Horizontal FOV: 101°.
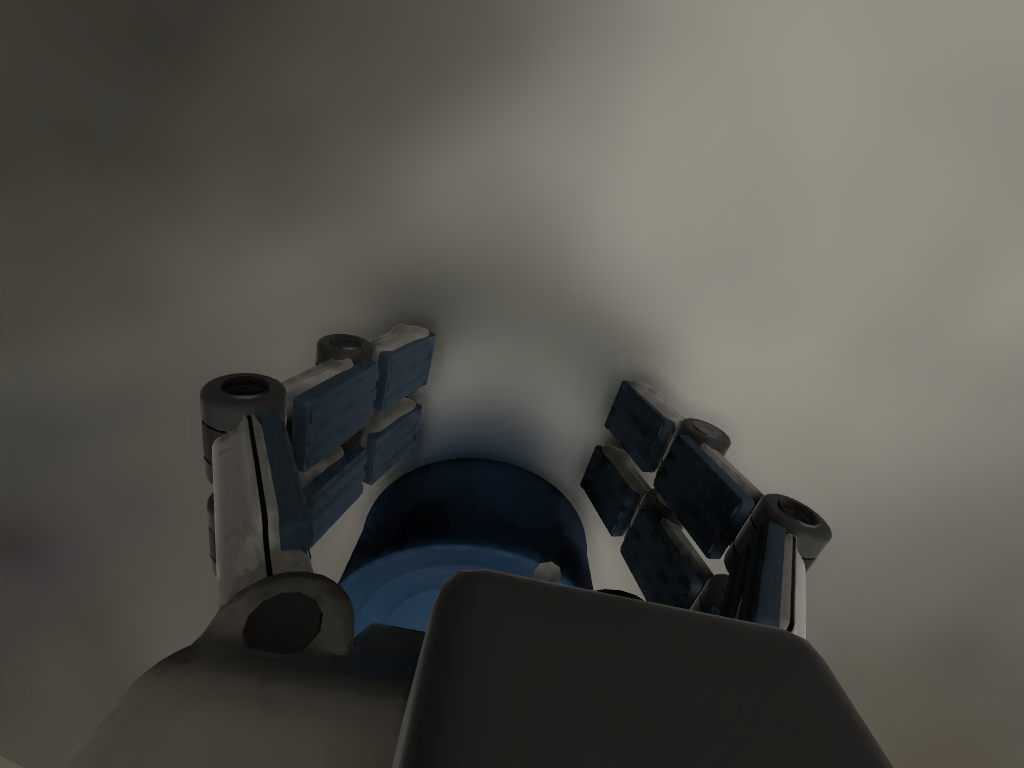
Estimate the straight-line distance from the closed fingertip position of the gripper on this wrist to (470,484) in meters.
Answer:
0.03

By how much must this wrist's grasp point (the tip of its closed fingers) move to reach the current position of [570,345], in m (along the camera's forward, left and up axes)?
(-0.004, -0.020, 0.027)

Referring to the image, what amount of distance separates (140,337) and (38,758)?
0.33 metres

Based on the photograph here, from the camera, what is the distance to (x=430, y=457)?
0.545 feet

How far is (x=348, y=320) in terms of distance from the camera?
0.14 m

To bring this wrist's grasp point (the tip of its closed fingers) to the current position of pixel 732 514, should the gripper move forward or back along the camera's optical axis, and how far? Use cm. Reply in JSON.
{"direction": "back", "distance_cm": 5.1}

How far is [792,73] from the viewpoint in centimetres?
11.2

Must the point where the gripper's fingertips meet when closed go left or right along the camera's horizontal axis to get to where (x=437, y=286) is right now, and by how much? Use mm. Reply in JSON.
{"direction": "left", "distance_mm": 25}

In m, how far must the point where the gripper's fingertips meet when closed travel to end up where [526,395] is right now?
0.01

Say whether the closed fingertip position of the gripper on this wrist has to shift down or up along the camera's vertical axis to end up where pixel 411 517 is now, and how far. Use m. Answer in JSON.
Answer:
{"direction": "down", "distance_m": 0.031}

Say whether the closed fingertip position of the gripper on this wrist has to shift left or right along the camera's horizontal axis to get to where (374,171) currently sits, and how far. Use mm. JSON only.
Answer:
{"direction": "left", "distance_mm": 41}

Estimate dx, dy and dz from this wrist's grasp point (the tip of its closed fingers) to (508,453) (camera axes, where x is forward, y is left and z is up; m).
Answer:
(0.015, 0.002, -0.013)

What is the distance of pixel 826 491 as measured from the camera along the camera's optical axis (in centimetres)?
17.0

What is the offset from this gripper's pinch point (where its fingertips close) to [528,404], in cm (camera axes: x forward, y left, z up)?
(0.6, -0.6, 0.6)

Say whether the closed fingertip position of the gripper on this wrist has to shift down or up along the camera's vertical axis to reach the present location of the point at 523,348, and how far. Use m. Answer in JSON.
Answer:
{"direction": "up", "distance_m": 0.026}

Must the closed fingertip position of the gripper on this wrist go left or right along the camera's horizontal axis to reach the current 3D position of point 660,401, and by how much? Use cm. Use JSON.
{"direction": "right", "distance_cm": 4.7}

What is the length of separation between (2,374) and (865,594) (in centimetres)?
36.5

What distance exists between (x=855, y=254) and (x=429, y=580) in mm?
170

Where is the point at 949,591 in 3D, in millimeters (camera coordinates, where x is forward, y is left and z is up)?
(192, -200, -95)

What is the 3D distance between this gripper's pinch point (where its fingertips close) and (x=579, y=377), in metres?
0.03
